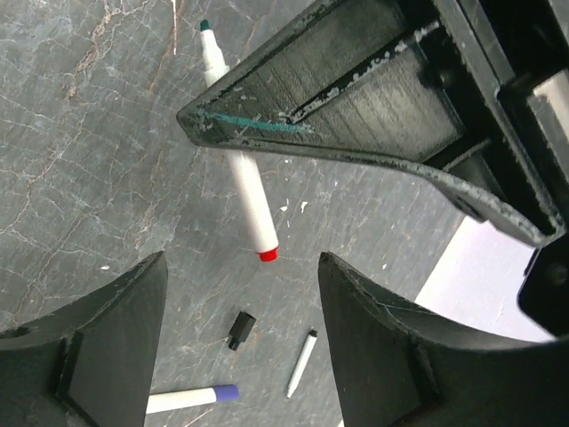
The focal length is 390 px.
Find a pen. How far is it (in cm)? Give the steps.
Location: (309, 342)
Opposite edges: (288, 397), (314, 330)
Size in pixels = sqrt((314 - 288)^2 + (397 - 330)^2) = 72 px
Real size: about 8.5 cm
Depth = focal length * real size / size in pixels = 390 * 8.5 / 72 = 46.0 cm
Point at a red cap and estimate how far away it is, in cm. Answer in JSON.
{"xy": [268, 255], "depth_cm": 14.3}
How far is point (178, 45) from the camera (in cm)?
23.1
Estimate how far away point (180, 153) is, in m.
0.255
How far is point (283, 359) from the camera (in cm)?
41.3
